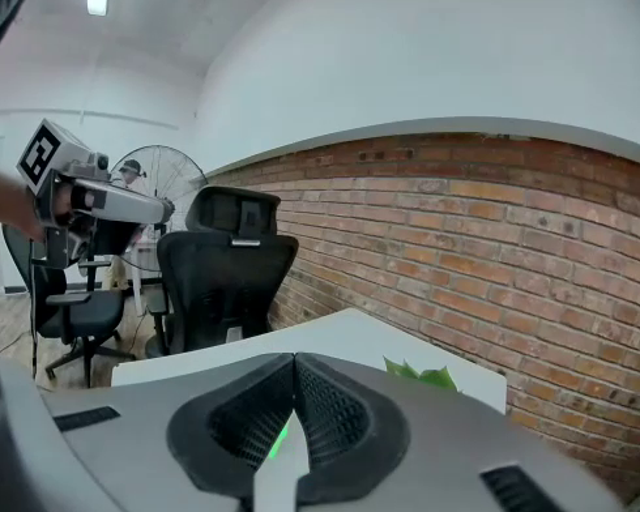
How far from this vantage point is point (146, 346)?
1.086 meters

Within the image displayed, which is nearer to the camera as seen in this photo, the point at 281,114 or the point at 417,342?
the point at 417,342

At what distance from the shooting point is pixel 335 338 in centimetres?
57.2

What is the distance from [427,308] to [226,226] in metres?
0.733

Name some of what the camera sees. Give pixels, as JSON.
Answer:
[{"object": "star stick", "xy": [282, 435]}]

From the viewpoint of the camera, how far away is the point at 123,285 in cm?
164.2

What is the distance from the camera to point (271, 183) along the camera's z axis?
3.871ft

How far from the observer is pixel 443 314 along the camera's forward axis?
0.601 m

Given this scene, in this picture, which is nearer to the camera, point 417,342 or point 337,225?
point 417,342

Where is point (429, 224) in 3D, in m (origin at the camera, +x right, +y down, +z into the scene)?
(0.368, -0.107, 0.632)

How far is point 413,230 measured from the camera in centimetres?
66.7

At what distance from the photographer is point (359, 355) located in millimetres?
506

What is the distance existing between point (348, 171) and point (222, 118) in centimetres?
143.6

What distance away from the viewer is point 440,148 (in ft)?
1.917

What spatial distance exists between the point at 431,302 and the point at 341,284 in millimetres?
371

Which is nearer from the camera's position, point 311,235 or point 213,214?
point 213,214

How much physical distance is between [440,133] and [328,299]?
0.799 m

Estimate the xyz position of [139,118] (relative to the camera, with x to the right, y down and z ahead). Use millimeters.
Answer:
(-2179, -1766, 1562)
